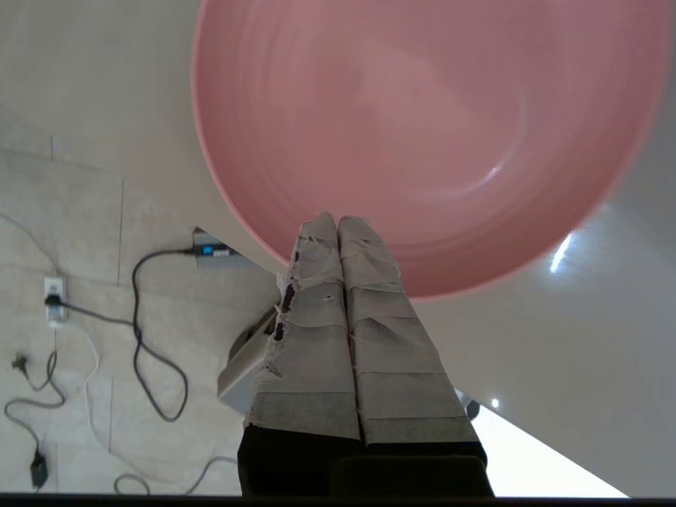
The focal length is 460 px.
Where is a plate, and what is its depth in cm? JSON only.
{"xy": [432, 133], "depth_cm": 22.9}
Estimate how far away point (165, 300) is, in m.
1.32
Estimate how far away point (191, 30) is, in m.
0.22
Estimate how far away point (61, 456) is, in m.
1.58
